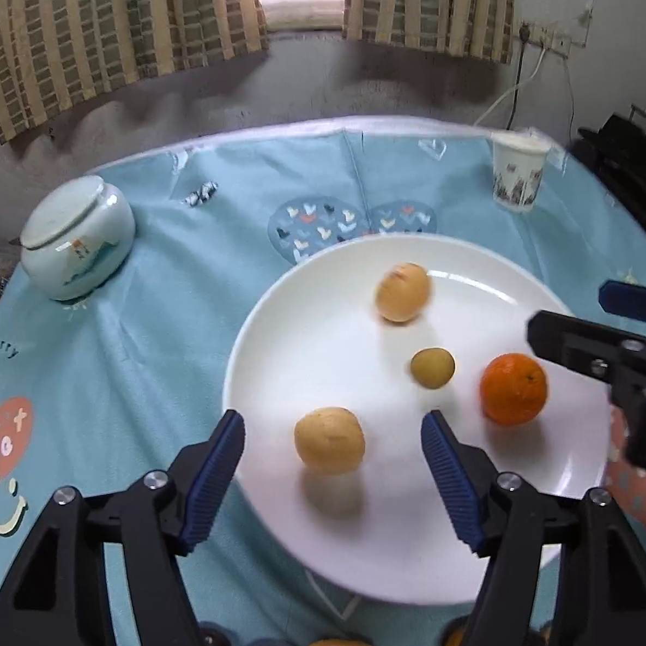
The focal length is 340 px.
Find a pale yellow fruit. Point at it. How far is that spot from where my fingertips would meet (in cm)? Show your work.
Where the fingertips would meet: pixel (330, 415), depth ≈ 13.1 cm
Pale yellow fruit: pixel (330, 438), depth ≈ 16.2 cm
Forward = object depth - fingertip depth = 16.2 - 13.1 = 3.1 cm
Right of the fingertips ≈ 0.0 cm
Down from the fingertips ≈ 2.1 cm
Straight-line distance = √(forward² + right² + down²) = √(3.1² + 0.0² + 2.1²) = 3.7 cm
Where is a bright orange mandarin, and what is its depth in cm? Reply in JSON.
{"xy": [514, 391], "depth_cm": 17.1}
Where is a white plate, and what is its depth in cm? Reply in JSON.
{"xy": [314, 344], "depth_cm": 22.8}
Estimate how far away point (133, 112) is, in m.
0.689
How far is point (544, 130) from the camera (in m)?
0.844
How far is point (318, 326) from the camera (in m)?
0.234
